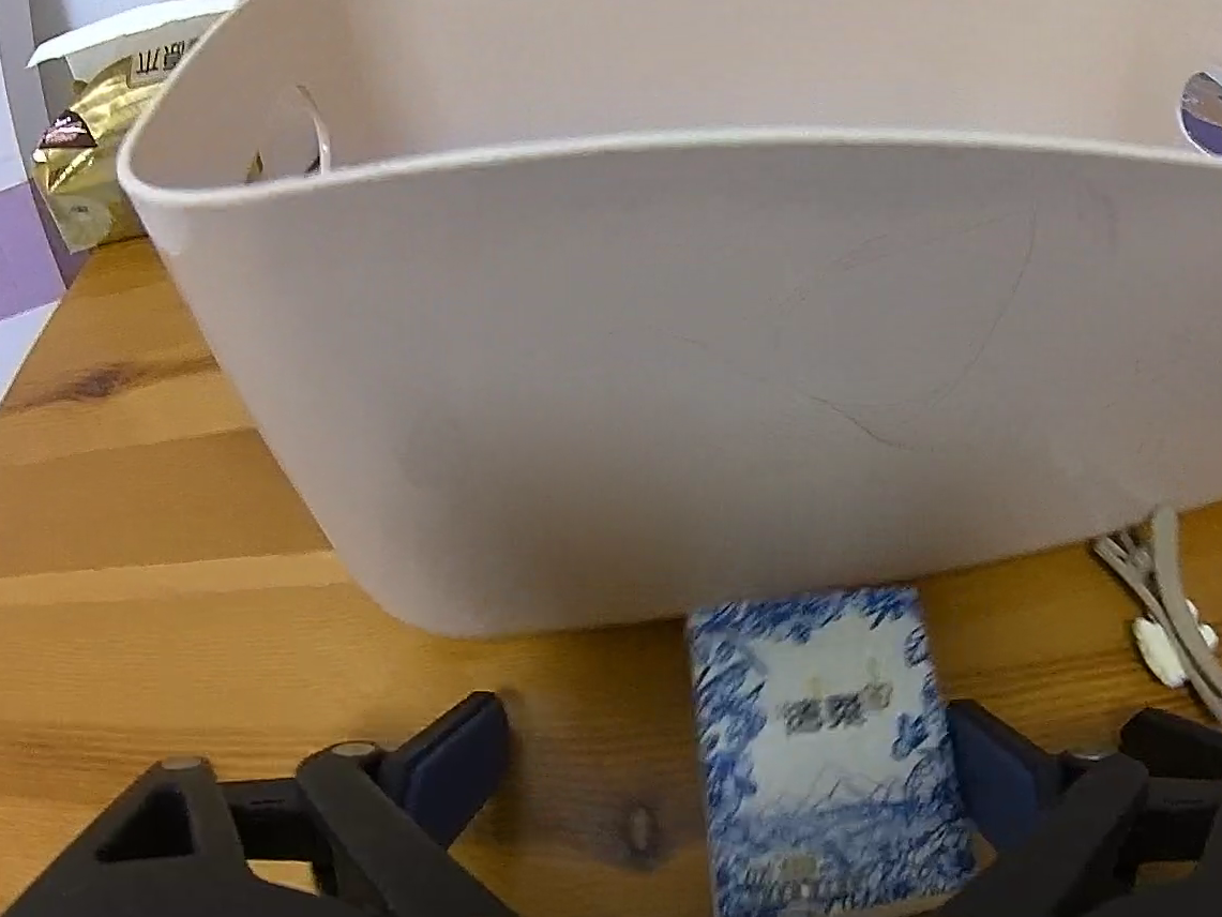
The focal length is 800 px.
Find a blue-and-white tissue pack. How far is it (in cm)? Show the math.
Position in the image: (833, 801)
Edge pixels: (704, 770), (949, 746)
Size in the image = √((949 − 704)² + (770 − 746)²) = 246 px
True size ≈ 4.4 cm
Depth = focal length × true size / size in the image = 800 × 4.4 / 246 = 14.3 cm
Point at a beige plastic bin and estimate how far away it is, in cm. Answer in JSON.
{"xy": [721, 245], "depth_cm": 8.6}
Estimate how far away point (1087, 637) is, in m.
0.177
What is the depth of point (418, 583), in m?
0.141
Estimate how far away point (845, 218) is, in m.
0.086
